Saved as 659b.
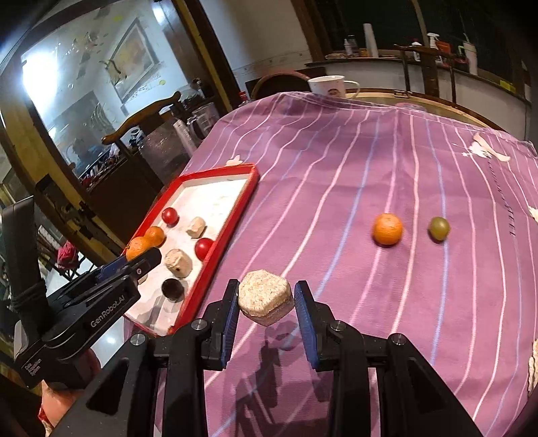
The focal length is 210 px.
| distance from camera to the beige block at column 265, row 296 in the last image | 104 mm. |
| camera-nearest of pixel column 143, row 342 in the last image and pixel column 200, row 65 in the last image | Pixel column 143, row 342 in the last image. |
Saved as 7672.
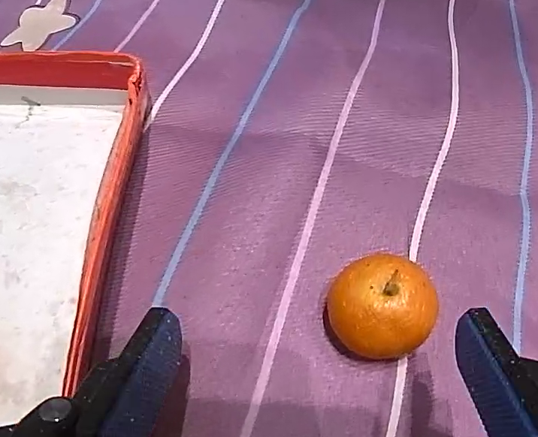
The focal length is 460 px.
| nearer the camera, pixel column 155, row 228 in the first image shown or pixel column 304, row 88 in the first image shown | Pixel column 155, row 228 in the first image shown. |
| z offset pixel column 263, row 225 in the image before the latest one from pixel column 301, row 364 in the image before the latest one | 123 mm. |
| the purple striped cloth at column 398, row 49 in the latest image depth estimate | 224 mm. |
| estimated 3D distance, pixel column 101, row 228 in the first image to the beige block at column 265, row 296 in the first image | 1353 mm. |
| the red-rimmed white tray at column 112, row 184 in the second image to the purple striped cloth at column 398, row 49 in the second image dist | 161 mm. |
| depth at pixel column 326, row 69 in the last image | 210 mm. |
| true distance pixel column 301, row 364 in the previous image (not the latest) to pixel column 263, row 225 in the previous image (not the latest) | 176 mm. |
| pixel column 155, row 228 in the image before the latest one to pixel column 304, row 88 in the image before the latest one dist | 1664 mm. |
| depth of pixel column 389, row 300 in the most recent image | 133 mm. |
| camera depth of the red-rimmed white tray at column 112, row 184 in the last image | 149 mm. |
